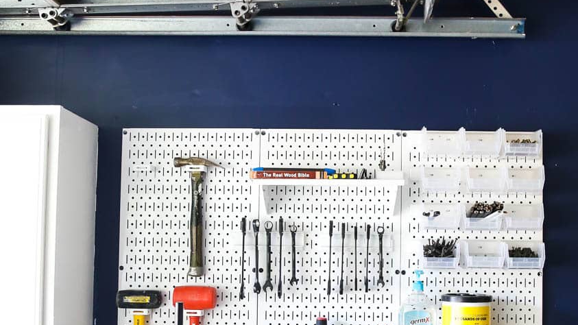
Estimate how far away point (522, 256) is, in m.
1.868
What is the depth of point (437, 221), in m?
1.896
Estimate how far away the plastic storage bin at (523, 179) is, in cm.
192.7
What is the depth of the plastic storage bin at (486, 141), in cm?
192.7
